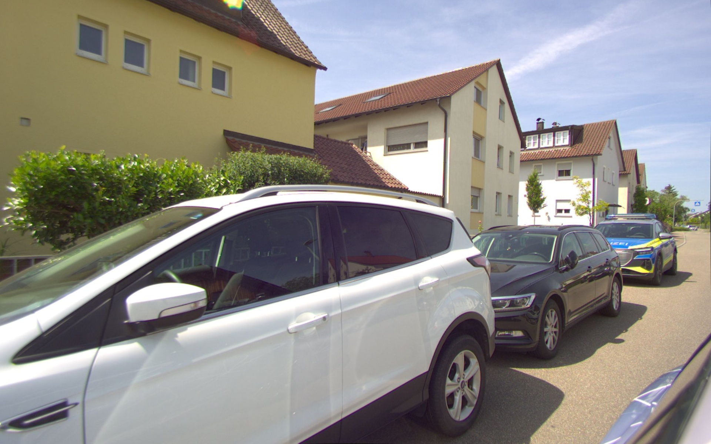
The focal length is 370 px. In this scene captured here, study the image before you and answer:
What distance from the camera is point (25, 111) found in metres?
7.17

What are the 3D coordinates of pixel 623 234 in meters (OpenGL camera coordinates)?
(8.17, -0.46, -11.02)

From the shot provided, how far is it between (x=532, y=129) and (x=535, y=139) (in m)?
0.87

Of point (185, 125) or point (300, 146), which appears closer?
point (185, 125)

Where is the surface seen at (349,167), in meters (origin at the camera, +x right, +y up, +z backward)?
(-0.05, 1.67, -12.73)

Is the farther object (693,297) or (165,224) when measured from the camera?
(693,297)

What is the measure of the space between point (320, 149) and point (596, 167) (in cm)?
2460

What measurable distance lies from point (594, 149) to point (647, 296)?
24778mm

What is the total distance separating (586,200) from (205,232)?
2906 centimetres

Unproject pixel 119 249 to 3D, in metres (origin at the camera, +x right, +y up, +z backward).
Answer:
(-0.97, -0.13, -1.54)

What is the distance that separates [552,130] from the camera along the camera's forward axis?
3077 cm

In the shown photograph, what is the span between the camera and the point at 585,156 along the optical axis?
2837 centimetres

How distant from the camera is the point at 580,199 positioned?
25.1 m

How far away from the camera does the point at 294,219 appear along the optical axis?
1.97 meters

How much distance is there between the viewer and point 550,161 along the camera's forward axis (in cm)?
3013

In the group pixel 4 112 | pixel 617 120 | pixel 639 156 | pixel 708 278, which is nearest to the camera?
pixel 4 112

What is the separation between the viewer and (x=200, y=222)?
1.60 meters

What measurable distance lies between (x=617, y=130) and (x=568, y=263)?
34.6 metres

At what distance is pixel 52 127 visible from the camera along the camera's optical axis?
24.5 ft

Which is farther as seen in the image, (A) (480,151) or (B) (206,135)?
(A) (480,151)

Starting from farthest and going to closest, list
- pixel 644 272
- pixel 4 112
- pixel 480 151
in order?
1. pixel 480 151
2. pixel 644 272
3. pixel 4 112

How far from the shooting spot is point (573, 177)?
28.9 m

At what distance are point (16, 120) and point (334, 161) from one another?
8.06m
